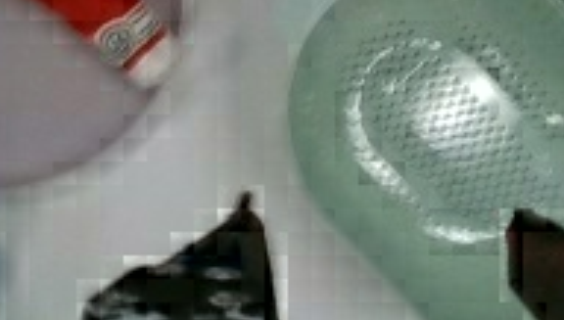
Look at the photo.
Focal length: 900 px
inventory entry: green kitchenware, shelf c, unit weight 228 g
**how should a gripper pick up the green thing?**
gently, by its smooth rim

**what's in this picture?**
a blurry close-up of a pale surface with a green object that has a shiny dotted middle, a red item with a pale end, and a dark patterned pointed shape at the bottom.

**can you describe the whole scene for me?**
the view is of a whitish surface, with a green, rounded object on the right that has a shiny, dotted center. at the top left, a red item with a silvery design and a pale end sits over a rounded, purplish-grey area. a black shape with lighter markings pokes up from the bottom, and something dark shows at the right edge.

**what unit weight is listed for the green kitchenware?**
the listed unit weight is 228 g.

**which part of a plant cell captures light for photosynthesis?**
the chloroplast

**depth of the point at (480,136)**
56.0 centimeters

